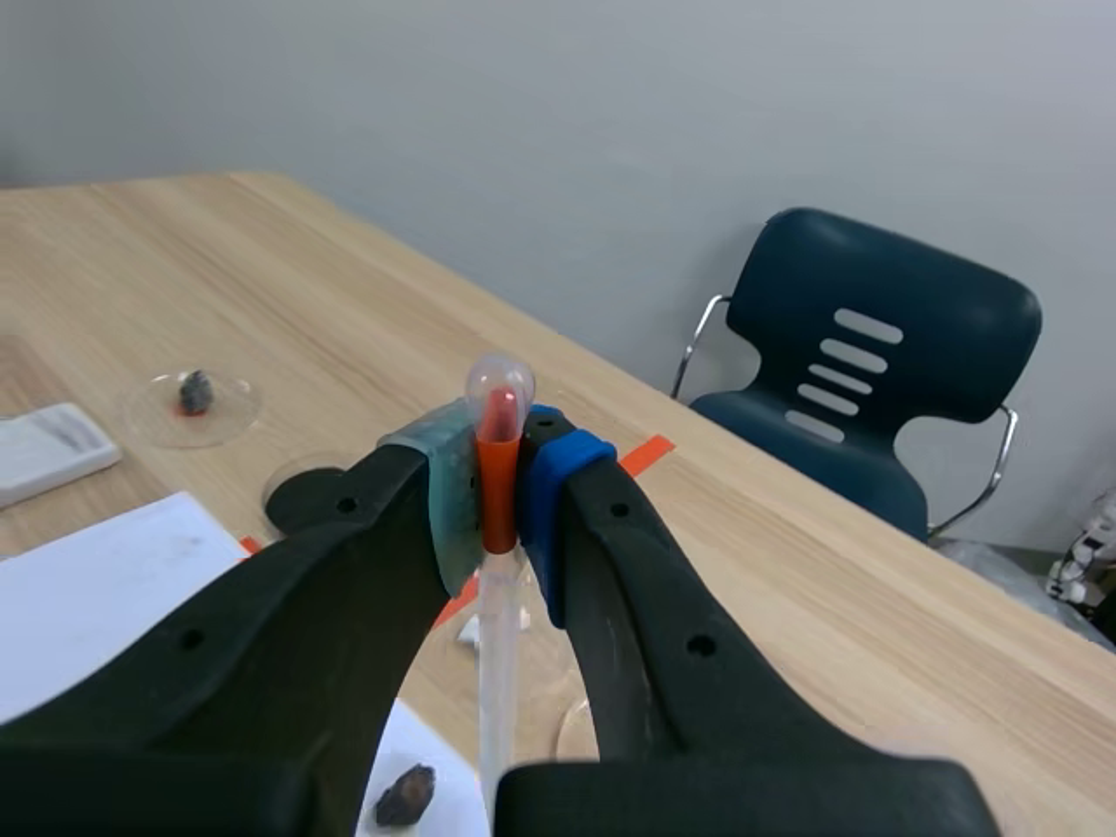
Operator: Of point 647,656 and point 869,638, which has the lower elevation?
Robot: Point 869,638
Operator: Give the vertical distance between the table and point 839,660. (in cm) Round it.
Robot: ~0 centimeters
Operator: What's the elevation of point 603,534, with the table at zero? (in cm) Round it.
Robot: ~27 centimeters
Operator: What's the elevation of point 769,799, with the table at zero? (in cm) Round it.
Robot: ~29 centimeters
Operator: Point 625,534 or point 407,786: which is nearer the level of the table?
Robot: Point 407,786
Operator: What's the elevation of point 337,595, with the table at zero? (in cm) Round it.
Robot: ~27 centimeters
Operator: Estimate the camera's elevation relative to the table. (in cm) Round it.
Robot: ~33 centimeters
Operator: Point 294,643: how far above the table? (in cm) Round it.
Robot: ~27 centimeters
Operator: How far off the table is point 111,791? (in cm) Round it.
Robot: ~28 centimeters
